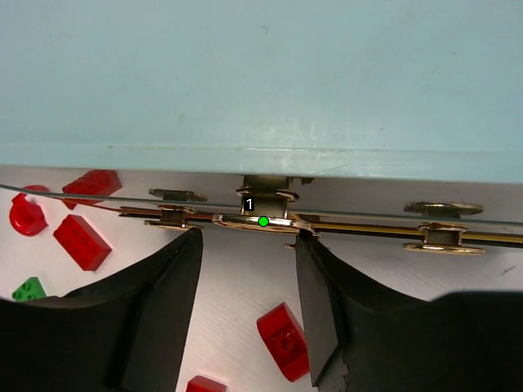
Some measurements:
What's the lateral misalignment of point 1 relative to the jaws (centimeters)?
Around 0.7 centimetres right.
